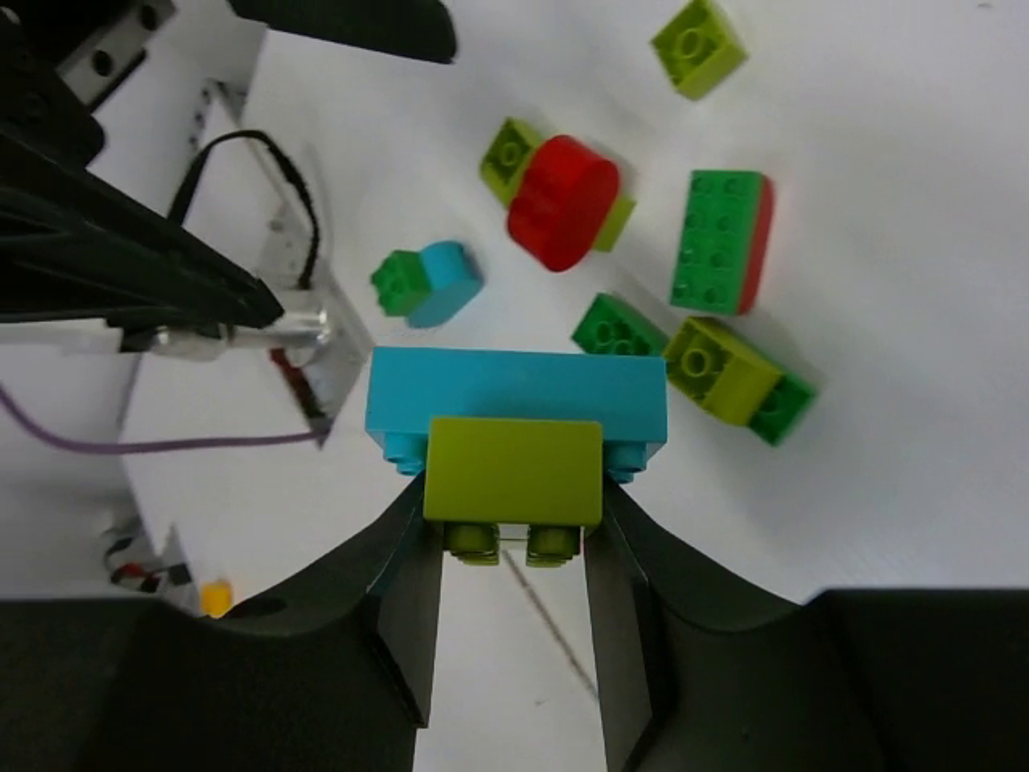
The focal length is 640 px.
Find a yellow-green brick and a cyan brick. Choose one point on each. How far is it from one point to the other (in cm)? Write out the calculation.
Yellow-green brick: at (513, 470), depth ~ 11.5 cm
Cyan brick: at (518, 394), depth ~ 13.4 cm
Offset in the image plane ~ 1.4 cm
Depth offset = 13.4 - 11.5 = 1.9 cm
Distance = sqrt(offset in the image plane**2 + depth offset**2) = sqrt(1.4**2 + 1.9**2) = 2.4 cm
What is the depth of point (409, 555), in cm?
9.6
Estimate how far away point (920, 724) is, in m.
0.030
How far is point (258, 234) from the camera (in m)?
0.630
